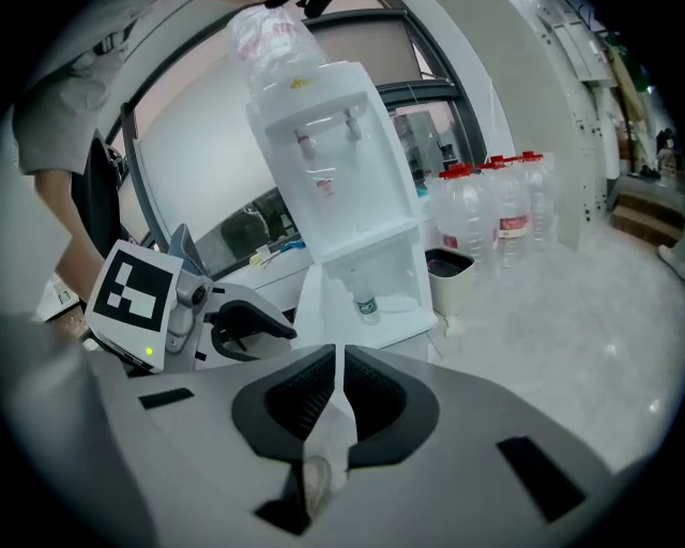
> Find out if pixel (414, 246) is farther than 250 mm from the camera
Yep.
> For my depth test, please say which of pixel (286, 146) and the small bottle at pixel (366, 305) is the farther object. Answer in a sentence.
It's the small bottle at pixel (366, 305).
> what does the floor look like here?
it's a pale, shiny floor with some light reflecting off it.
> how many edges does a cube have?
a cube has 12 edges.
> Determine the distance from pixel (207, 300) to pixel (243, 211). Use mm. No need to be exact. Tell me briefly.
Just about 1174 mm.
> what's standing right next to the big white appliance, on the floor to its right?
a small pale bin with a dark inside is next to it.
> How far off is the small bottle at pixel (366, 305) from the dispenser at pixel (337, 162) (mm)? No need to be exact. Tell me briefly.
approx 430 mm
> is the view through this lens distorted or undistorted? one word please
distorted
